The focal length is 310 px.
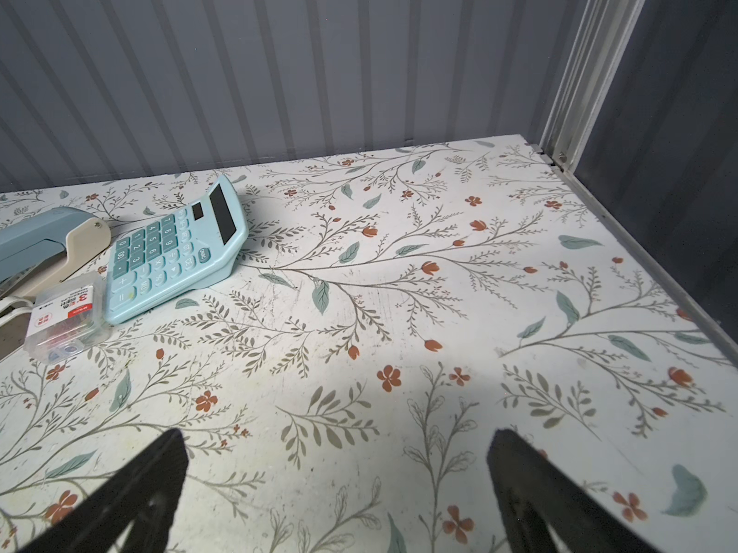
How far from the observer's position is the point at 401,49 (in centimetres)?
36.4

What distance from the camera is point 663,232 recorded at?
32.5cm

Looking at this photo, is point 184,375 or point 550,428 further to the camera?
point 184,375

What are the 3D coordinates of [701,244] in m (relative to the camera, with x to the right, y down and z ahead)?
(0.282, -0.026, 0.292)

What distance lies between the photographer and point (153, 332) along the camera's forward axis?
0.245 metres

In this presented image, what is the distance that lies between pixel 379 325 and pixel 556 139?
1.196ft

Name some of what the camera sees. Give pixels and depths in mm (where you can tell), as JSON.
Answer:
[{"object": "pale blue plastic calculator", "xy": [175, 254], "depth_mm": 278}, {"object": "small clear plastic pin box", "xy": [64, 318]}, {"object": "blue-and-cream stapler", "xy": [5, 259], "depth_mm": 254}]

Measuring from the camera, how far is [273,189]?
387mm

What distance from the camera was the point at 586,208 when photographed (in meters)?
0.326

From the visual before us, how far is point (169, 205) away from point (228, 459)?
1.042ft

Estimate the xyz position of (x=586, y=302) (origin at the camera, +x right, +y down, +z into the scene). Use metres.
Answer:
(0.164, 0.018, 0.252)

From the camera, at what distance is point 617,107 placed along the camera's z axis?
1.182 ft

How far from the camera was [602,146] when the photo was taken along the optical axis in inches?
15.21

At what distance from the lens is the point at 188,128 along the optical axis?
15.94 inches

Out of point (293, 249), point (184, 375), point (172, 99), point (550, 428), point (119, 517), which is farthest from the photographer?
point (172, 99)

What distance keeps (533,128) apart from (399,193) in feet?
0.732

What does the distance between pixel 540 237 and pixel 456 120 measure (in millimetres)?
206

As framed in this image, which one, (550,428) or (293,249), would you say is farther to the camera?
(293,249)
